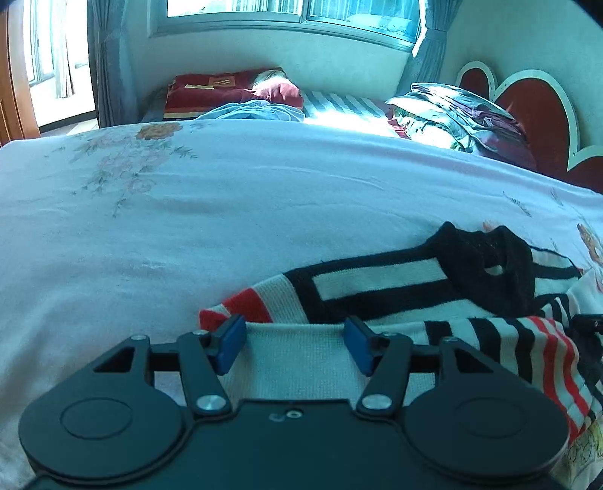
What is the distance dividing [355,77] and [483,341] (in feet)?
5.94

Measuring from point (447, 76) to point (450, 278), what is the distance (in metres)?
2.04

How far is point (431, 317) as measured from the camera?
178mm

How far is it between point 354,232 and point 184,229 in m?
0.14

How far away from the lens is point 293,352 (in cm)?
14.0

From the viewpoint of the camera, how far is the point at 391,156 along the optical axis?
33.9 centimetres

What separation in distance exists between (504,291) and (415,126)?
1170 mm

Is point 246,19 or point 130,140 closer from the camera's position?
point 130,140

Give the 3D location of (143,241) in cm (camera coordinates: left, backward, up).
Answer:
(11.4, -18.9, 1.1)

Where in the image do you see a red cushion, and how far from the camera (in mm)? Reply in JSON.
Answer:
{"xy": [234, 91], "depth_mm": 1084}

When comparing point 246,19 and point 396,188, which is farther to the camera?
point 246,19

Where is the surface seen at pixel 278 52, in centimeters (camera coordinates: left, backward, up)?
(9.9, -132.6, 118.3)

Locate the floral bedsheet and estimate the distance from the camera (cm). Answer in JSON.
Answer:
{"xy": [189, 226], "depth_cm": 20.6}

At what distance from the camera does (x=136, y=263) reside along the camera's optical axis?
175mm

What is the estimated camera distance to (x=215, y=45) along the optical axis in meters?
1.22

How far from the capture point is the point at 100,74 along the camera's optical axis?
1.02 metres

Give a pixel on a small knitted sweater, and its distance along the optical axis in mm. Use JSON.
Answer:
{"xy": [377, 287], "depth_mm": 187}

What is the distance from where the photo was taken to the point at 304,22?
1.23 m

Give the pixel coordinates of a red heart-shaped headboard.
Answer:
[535,106]

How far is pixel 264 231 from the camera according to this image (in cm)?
21.6

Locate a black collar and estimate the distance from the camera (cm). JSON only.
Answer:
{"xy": [486, 260], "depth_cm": 22.7}

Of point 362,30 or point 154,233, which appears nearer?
point 154,233
